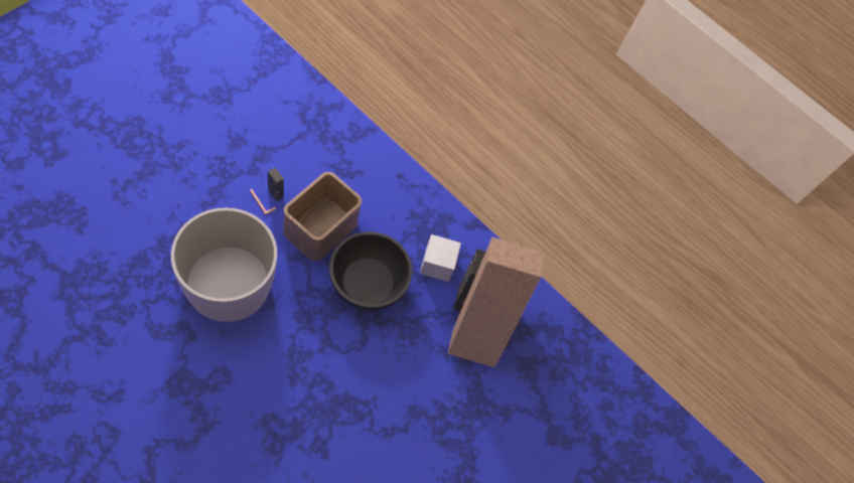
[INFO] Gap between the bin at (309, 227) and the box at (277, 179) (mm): 36
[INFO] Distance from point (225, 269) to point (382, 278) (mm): 215
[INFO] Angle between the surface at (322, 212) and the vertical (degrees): 90
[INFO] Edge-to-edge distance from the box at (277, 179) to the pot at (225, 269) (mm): 79
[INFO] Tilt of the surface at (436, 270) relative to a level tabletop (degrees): 89
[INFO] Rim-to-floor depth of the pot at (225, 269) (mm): 91
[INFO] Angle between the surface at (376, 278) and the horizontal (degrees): 0
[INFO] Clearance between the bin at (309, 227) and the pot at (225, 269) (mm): 40
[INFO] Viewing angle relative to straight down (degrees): 28
